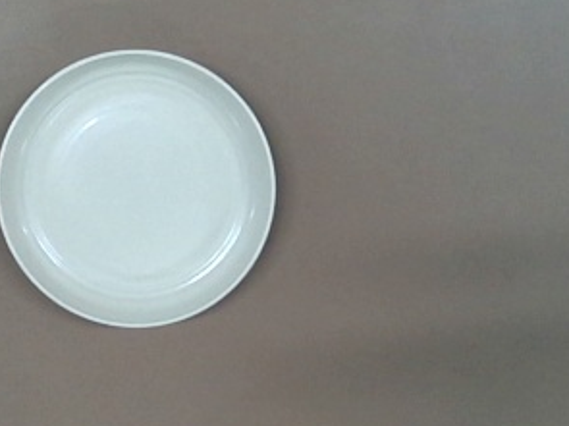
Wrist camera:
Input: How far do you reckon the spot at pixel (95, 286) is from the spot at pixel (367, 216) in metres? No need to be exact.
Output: 0.21 m.
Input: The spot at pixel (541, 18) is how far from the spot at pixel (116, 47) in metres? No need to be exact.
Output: 0.31 m.
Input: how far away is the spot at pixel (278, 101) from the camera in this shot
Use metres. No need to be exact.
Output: 0.55 m.
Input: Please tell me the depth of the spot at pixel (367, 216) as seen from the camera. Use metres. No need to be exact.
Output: 0.57 m.
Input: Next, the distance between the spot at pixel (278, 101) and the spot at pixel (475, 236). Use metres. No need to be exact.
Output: 0.18 m.
